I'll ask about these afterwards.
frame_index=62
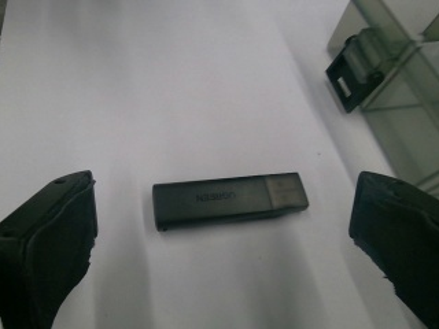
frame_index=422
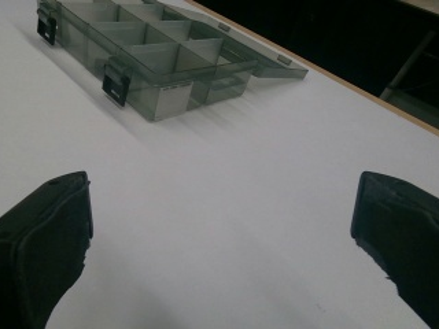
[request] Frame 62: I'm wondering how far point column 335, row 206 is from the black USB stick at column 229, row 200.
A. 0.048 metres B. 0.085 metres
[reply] A
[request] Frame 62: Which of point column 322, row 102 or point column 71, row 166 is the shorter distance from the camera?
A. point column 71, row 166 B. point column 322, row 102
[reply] A
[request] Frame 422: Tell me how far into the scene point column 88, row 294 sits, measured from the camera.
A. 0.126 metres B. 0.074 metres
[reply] A
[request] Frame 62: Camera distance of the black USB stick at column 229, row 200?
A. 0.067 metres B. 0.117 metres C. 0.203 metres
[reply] B
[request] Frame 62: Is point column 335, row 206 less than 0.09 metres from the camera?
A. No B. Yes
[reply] A
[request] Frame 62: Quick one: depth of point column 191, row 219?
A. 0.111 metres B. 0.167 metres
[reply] A
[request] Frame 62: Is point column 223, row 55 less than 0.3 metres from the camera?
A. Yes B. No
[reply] A
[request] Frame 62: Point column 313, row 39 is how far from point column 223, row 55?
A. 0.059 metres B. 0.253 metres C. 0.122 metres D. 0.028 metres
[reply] A
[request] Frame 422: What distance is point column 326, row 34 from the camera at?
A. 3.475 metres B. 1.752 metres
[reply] B
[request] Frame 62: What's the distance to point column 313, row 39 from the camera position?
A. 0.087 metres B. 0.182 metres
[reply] B
